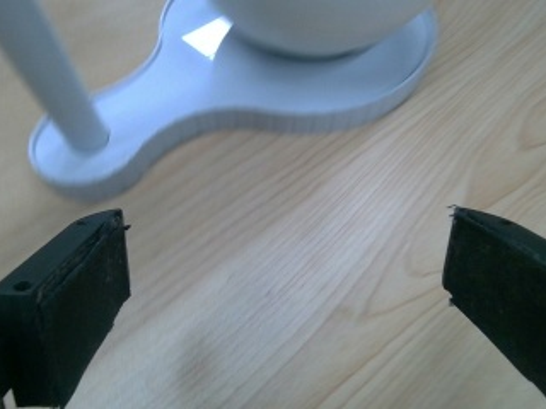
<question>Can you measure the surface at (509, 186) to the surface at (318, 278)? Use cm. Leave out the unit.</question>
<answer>10.7</answer>
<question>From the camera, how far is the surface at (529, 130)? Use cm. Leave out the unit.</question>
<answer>20.7</answer>
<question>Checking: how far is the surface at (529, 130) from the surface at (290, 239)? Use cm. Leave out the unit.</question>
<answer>14.5</answer>
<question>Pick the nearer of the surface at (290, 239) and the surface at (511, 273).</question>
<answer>surface at (511, 273)</answer>
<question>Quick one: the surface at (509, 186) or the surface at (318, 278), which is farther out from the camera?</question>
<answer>surface at (509, 186)</answer>
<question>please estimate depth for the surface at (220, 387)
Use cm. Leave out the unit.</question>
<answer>13.7</answer>
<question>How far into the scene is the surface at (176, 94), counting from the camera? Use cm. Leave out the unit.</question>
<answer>19.6</answer>
